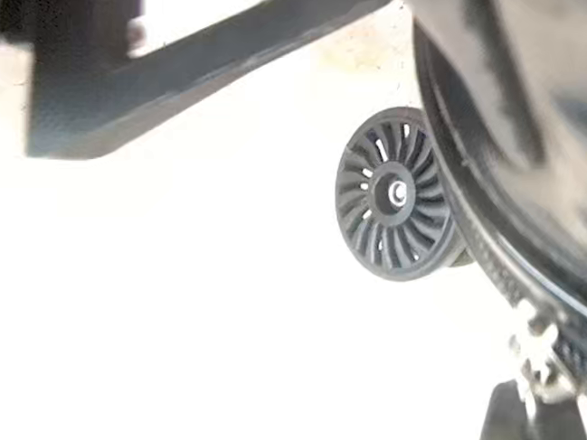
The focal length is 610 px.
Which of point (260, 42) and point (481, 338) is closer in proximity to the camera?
point (260, 42)

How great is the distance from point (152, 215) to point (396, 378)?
0.462 feet

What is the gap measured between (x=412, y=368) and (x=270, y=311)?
2.53 inches

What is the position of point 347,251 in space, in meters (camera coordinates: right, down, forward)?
(0.023, 0.012, 0.257)

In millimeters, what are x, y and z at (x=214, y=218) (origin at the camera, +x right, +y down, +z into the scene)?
(-30, -2, 298)

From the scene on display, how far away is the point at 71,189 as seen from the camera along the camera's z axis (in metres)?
0.350

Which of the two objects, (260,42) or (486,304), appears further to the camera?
(486,304)

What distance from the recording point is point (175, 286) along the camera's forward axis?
29.6cm

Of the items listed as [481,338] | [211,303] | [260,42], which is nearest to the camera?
[260,42]

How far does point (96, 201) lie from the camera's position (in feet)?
1.110

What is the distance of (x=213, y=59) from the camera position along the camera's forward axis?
146 millimetres

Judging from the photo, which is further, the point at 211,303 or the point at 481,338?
the point at 211,303

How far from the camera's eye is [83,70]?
0.152 metres

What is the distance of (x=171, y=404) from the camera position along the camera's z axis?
10.84 inches

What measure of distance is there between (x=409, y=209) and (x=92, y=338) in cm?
14.6

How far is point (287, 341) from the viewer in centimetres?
25.8

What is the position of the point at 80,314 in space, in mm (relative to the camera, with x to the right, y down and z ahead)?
(-81, 33, 316)

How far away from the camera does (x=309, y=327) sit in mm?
255

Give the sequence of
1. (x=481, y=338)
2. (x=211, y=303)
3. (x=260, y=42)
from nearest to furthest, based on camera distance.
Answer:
(x=260, y=42)
(x=481, y=338)
(x=211, y=303)

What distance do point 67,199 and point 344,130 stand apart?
141 mm

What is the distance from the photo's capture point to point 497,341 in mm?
213

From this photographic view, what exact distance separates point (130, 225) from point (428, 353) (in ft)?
0.511

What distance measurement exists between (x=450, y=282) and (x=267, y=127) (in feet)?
0.386
